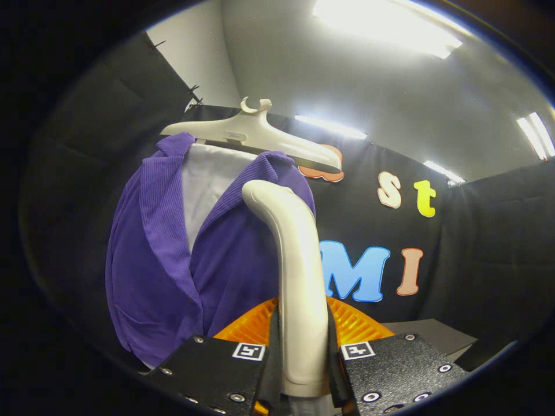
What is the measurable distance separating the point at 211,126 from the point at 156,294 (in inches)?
14.23

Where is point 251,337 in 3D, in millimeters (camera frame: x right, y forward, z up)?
(-16, 74, -74)

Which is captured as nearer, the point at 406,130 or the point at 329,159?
the point at 329,159

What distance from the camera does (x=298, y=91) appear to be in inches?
90.75

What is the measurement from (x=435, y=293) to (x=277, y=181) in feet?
3.650

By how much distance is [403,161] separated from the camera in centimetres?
96.8

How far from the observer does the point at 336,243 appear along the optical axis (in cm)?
77.9

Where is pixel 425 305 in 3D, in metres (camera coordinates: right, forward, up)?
(0.801, 0.667, -0.627)

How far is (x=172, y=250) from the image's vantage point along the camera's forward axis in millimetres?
223

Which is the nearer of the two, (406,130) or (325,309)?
(325,309)

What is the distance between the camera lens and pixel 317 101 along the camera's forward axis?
2396 mm

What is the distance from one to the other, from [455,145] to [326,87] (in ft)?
7.443

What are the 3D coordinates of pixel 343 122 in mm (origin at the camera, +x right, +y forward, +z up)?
(1000, 2629, 1591)

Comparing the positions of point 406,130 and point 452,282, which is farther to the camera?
point 406,130

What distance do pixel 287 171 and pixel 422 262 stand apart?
989 millimetres

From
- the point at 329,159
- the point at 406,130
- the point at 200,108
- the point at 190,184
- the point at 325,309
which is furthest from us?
the point at 406,130

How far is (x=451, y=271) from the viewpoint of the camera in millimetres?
652

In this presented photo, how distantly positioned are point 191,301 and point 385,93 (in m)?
2.839

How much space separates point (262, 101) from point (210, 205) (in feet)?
0.865

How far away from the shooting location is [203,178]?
0.948ft

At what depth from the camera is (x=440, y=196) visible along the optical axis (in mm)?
902

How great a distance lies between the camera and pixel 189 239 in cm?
25.1

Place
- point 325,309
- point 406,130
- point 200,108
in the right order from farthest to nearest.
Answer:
point 406,130, point 200,108, point 325,309
